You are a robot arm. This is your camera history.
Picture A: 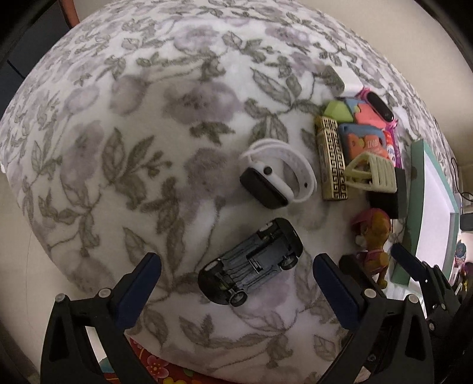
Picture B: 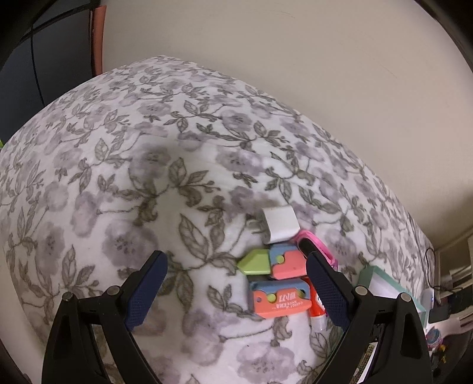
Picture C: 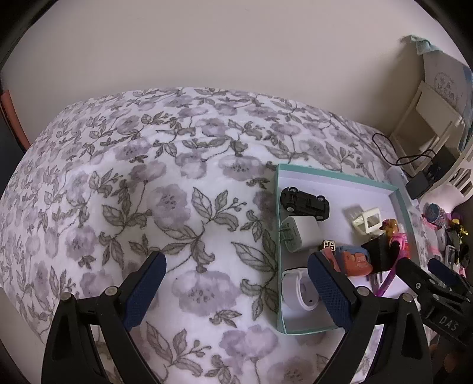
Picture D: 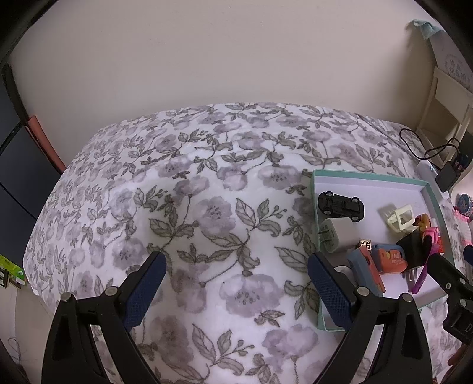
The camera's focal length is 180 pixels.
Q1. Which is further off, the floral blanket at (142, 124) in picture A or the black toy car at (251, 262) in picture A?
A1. The farther one is the floral blanket.

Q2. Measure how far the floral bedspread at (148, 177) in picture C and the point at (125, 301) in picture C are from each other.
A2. Best guess: 245 mm.

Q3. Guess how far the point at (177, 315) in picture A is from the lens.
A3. The point at (177, 315) in picture A sits about 128 mm away.

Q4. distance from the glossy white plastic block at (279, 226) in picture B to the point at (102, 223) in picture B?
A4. I get 215 mm.

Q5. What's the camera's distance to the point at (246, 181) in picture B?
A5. Around 260 mm.

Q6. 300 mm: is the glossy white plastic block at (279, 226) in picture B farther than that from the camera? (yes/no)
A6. no

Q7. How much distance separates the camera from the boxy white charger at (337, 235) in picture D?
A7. 191 mm, roughly.

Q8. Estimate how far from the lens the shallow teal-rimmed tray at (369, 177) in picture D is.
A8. I'd estimate 252 mm.

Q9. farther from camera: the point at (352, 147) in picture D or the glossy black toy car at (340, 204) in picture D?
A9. The farther one is the point at (352, 147) in picture D.

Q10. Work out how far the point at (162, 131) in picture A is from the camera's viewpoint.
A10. It's about 145 mm away.

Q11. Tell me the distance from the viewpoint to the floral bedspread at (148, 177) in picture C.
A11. Estimated at 270 mm.

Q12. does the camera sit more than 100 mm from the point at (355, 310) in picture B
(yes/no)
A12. no

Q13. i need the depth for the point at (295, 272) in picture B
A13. 188 mm or so.

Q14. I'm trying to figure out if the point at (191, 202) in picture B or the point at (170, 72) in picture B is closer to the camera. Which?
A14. The nearer one is the point at (191, 202) in picture B.

